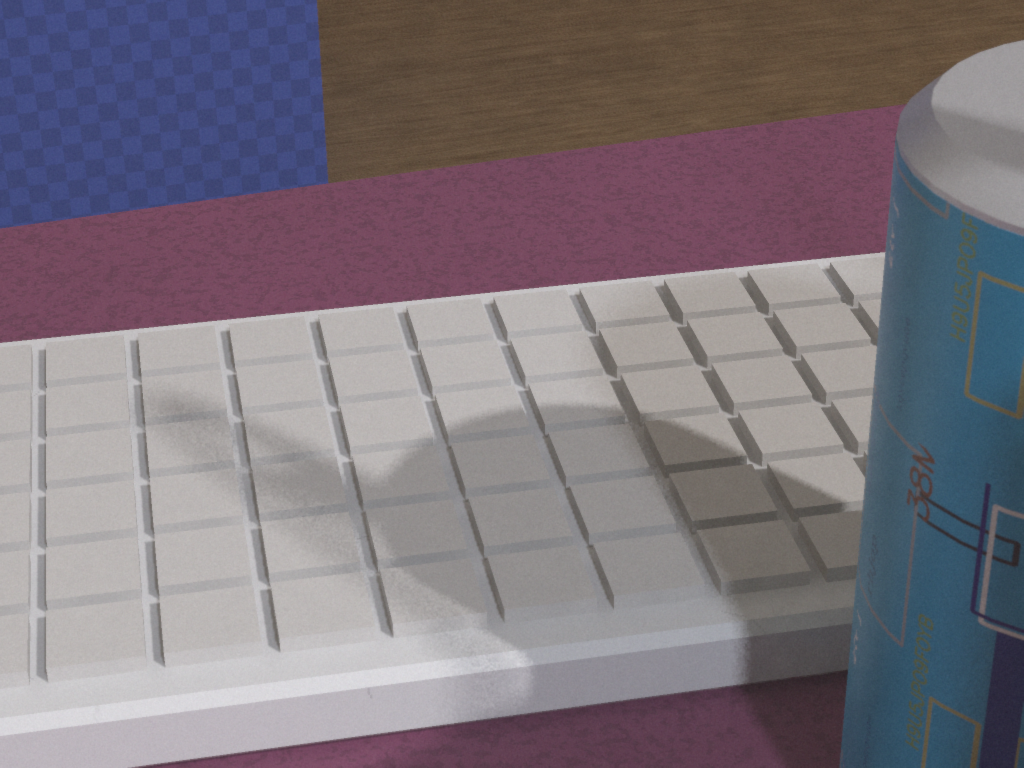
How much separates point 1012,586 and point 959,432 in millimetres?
22

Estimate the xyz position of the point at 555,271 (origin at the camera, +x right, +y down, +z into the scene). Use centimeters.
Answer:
(1.0, -2.7, 49.1)

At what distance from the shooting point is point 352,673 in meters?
0.338

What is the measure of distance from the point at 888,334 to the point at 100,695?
143 mm

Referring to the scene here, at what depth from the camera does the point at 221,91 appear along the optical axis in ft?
7.447

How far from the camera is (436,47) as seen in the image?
274.6 centimetres

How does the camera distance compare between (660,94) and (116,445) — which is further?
(660,94)

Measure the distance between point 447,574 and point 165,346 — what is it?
10.2 centimetres

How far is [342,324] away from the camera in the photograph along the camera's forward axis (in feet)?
1.424

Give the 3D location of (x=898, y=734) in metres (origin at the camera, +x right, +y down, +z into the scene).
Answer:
(0.055, 0.050, 0.291)

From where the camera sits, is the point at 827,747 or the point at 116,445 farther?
the point at 116,445

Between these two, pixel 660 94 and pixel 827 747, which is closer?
pixel 827 747

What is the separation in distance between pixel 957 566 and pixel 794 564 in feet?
0.291

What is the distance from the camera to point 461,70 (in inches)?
105.29

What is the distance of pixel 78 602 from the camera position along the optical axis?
1.156 ft

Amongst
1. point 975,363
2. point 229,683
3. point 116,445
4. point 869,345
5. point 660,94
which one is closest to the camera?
point 975,363

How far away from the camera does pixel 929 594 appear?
10.85 inches

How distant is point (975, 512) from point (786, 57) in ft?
8.185

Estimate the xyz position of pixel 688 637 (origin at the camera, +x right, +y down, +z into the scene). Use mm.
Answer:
(30, 43, 346)

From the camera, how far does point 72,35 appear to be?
219.0cm

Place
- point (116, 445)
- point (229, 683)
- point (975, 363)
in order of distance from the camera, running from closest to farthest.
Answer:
point (975, 363) → point (229, 683) → point (116, 445)

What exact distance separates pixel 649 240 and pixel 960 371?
0.822 feet

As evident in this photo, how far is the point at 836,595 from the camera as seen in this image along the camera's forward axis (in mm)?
354
